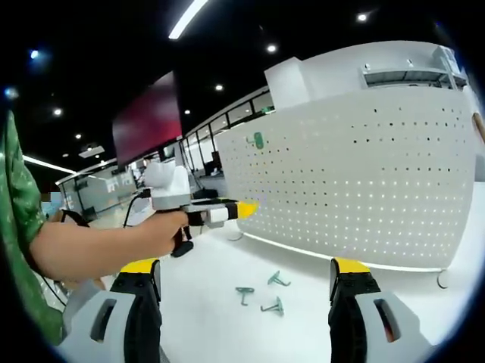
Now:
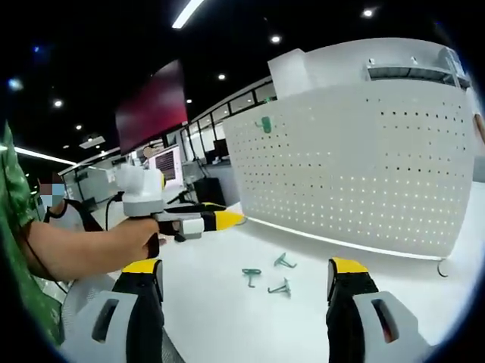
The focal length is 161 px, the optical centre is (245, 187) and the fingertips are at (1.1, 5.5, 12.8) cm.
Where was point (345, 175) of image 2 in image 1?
[339, 191]
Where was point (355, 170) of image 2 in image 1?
[350, 186]
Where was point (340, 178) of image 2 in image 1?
[335, 194]
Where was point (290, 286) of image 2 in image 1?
[283, 306]
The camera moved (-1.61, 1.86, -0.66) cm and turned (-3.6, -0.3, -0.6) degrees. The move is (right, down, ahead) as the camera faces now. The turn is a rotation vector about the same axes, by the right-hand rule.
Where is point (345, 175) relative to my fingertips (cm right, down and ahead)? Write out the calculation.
Same point in image 1: (339, 191)
Lens distortion: too large to triangulate
Depth ≈ 28.9 cm
Right of the camera ≈ 21.0 cm
Down from the camera ≈ -2.6 cm
From the fingertips = (right, down, depth) − fingertips = (21.0, -2.6, 28.9) − (1.1, 5.5, 12.8) = (19.9, -8.1, 16.1) cm
Would closing now pinch that exact spot? no
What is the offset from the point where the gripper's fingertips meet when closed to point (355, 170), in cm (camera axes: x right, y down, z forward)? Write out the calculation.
Same point in image 1: (350, 186)
Lens distortion: too large to triangulate
Depth ≈ 26.9 cm
Right of the camera ≈ 22.3 cm
Down from the camera ≈ -3.4 cm
From the fingertips = (right, down, depth) − fingertips = (22.3, -3.4, 26.9) − (1.1, 5.5, 12.8) = (21.2, -8.9, 14.1) cm
Would closing now pinch that exact spot? no
